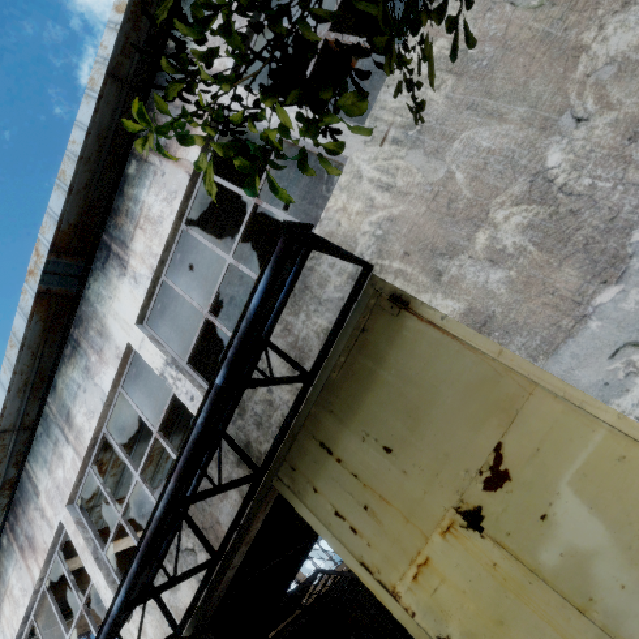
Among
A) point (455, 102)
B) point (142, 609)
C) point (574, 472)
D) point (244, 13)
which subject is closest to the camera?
point (244, 13)

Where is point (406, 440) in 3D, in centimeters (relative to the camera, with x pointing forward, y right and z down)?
(423, 87, 122)

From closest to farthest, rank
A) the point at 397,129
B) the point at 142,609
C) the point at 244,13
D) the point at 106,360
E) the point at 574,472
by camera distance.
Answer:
the point at 244,13, the point at 574,472, the point at 397,129, the point at 142,609, the point at 106,360

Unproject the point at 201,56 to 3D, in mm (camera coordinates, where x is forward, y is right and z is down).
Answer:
(2300, -654, -1451)

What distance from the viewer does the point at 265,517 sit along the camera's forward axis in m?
5.78

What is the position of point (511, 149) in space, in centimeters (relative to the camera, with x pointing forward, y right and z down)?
(388, 176, -156)

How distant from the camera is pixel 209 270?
10424 millimetres

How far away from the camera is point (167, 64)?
7.34ft

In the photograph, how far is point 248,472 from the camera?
5.42 metres

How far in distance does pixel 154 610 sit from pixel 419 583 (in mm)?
4576

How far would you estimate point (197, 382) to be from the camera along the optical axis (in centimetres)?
627

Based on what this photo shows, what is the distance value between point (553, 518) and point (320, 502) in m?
2.35

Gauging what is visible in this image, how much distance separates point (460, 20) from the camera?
4.22 meters

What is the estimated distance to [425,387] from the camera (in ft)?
13.6

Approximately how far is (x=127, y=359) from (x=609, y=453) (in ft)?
22.9

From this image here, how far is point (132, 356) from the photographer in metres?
7.31

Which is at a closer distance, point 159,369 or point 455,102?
point 455,102

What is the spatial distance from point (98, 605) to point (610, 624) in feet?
42.6

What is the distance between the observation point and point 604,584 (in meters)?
3.27

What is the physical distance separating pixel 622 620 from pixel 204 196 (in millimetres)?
9196

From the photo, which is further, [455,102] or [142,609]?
[142,609]

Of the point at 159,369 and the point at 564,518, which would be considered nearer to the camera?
the point at 564,518
